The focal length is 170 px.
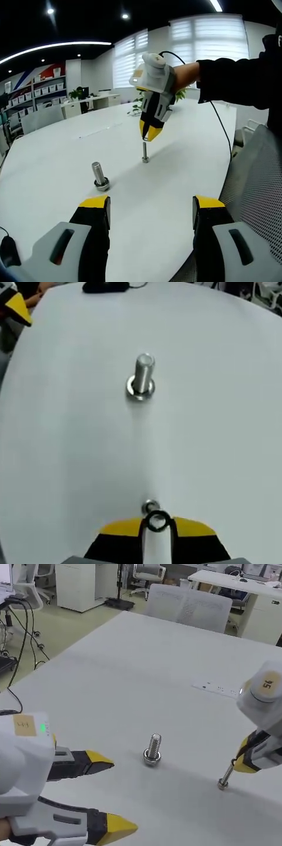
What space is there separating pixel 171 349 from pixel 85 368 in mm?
138

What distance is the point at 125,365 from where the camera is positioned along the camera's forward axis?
0.244 meters

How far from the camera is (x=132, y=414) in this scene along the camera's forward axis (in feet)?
0.717

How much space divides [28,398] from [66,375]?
67mm

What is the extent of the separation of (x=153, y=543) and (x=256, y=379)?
0.322 metres

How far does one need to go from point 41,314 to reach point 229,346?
0.406m

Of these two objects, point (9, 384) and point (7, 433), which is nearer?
point (7, 433)

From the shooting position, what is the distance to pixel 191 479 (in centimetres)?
19.6

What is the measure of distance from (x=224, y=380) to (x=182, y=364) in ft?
0.245

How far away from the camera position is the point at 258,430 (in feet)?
0.757

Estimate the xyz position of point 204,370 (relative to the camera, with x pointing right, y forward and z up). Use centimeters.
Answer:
(9.9, 25.6, 8.5)

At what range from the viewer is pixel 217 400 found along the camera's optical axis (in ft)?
0.784

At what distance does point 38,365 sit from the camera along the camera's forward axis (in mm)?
235

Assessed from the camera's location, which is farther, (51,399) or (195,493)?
(51,399)

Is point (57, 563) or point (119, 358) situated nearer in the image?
point (57, 563)

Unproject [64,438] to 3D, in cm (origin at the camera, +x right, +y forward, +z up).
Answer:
(-9.4, 20.0, -1.7)

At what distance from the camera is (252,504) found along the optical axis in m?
0.189

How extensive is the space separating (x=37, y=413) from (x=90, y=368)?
9.7 cm

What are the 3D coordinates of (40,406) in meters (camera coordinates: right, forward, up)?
(-0.139, 0.212, 0.027)

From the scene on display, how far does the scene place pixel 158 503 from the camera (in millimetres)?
182

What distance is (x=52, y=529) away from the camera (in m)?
0.160
